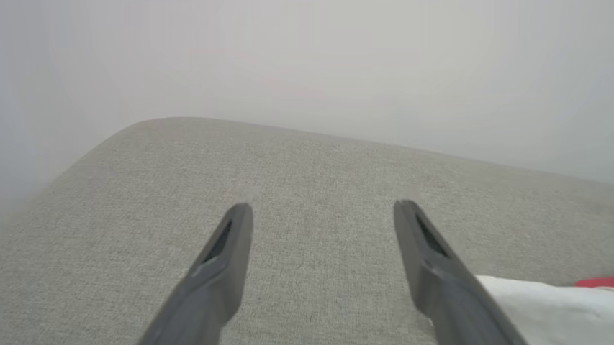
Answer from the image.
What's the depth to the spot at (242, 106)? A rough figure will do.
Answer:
0.61 m
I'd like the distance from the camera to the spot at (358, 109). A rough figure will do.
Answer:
0.59 m
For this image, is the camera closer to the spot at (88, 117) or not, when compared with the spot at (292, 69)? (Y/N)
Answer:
N
